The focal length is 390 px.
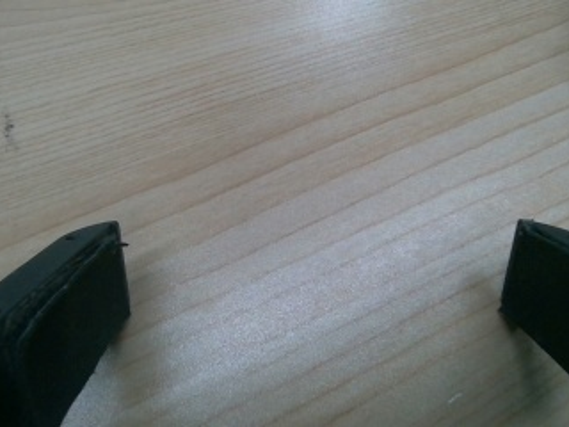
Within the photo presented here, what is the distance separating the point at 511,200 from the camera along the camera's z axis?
11.0 centimetres

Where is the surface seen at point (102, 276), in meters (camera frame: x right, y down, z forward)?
(-0.035, 0.012, 0.074)

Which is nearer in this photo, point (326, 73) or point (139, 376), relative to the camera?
point (139, 376)

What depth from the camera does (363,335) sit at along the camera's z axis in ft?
0.310

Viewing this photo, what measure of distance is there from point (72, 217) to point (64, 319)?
5.2 centimetres

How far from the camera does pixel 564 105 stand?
12.5 cm

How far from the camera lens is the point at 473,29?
141 millimetres

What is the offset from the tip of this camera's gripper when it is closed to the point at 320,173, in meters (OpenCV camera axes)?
(0.004, -0.019, 0.000)

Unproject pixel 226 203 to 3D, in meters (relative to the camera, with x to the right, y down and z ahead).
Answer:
(-0.016, -0.003, 0.109)

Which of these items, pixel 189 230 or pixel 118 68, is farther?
pixel 118 68

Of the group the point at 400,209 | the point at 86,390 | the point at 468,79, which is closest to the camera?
the point at 86,390

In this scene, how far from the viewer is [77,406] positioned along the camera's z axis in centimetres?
8.7

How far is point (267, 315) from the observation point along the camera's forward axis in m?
0.096

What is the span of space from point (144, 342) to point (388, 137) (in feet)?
0.294

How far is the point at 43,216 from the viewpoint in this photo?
10.7 cm

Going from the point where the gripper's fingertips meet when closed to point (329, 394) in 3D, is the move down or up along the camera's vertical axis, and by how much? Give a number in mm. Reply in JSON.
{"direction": "down", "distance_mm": 34}

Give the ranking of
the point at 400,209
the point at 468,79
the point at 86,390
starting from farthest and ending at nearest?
the point at 468,79 → the point at 400,209 → the point at 86,390

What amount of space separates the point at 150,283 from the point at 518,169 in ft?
0.358

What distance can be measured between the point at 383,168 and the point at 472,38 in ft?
0.219

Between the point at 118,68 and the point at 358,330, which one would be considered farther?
the point at 118,68

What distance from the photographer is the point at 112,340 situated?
0.093 meters

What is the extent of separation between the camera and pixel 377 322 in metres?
0.096

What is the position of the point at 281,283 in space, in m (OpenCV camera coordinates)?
(-0.001, 0.018, 0.100)

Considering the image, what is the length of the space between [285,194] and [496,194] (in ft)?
0.198

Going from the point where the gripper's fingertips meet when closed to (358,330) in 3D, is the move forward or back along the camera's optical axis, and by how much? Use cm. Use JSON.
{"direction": "back", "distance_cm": 1.9}

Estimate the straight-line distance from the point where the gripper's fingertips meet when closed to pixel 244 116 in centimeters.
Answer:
4.4

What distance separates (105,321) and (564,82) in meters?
0.154
